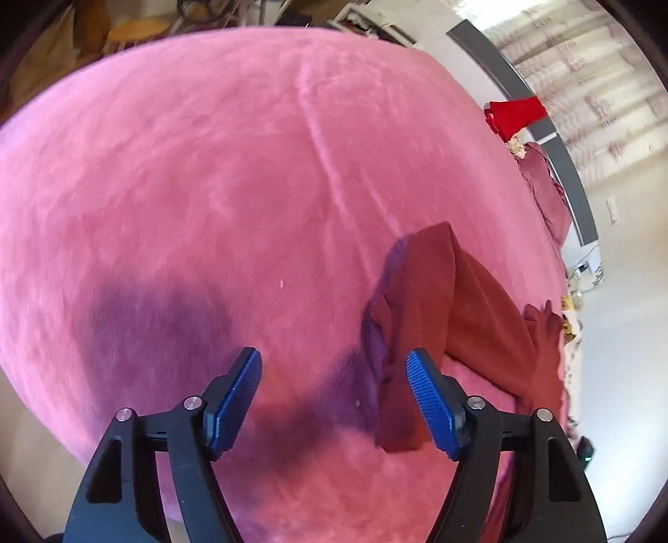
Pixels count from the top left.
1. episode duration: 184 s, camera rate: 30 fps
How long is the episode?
184 s
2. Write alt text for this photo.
A wide-angle view of a two-fingered gripper with blue pads above a crumpled dark red cloth on a fuzzy pink surface.
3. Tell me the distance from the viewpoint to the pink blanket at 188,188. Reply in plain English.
Close to 11.5 centimetres.
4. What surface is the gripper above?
A soft, fuzzy pink covering
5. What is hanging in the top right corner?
It looks like a pale patterned curtain with gathered folds.
